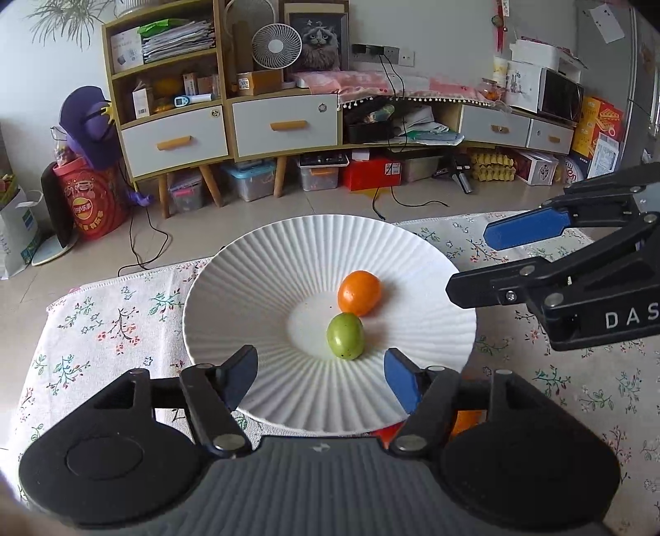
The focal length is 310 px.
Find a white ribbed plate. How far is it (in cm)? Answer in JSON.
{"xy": [267, 292], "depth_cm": 24.9}
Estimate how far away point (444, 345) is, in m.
0.187
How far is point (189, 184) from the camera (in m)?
1.012
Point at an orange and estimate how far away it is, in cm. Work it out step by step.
Location: (358, 295)
Edge pixels: (339, 287), (379, 298)
Apparent size = √((379 - 339)² + (298 - 287)²) = 41 px
True size ≈ 3.2 cm
Distance = focal length × true size / apparent size = 310 × 3.2 / 41 = 24.2 cm
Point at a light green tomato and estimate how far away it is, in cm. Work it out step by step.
Location: (345, 334)
Edge pixels: (345, 313), (345, 359)
Apparent size = 359 - 313 = 46 px
True size ≈ 3.2 cm
Distance = focal length × true size / apparent size = 310 × 3.2 / 46 = 21.6 cm
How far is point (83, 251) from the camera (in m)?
0.926
